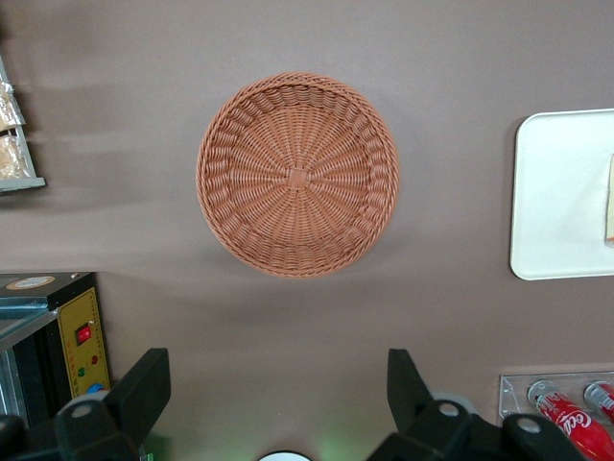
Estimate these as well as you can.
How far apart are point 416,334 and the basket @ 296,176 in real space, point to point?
341 millimeters.
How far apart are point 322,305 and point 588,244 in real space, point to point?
448 millimeters.
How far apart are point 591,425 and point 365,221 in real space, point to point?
472 millimeters.
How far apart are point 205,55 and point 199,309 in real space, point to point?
407 millimeters.
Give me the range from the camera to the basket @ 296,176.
579 millimeters.
